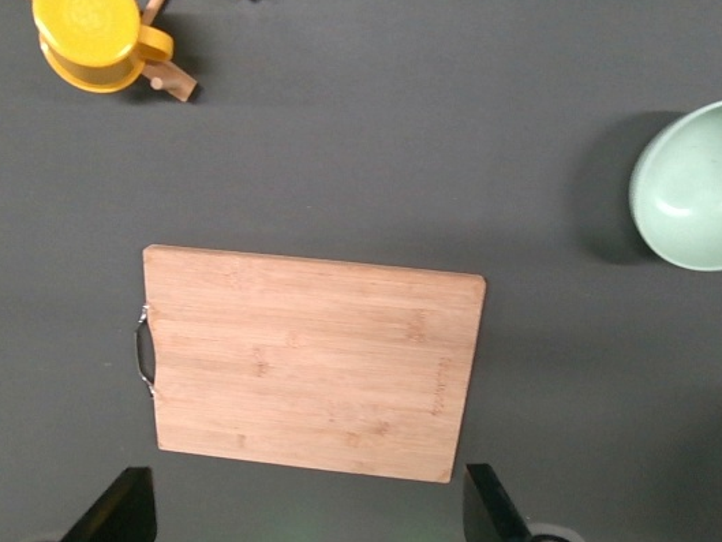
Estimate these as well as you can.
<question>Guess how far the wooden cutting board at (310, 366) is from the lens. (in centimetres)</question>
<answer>53.7 cm.</answer>
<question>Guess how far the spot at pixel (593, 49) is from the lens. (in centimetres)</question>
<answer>44.6 cm.</answer>
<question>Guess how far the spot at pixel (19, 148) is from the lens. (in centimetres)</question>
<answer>49.6 cm.</answer>
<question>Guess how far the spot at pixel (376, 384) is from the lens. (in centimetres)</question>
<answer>53.9 cm.</answer>
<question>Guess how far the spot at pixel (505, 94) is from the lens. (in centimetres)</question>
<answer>46.0 cm.</answer>
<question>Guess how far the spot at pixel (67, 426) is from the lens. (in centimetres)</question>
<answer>59.0 cm.</answer>
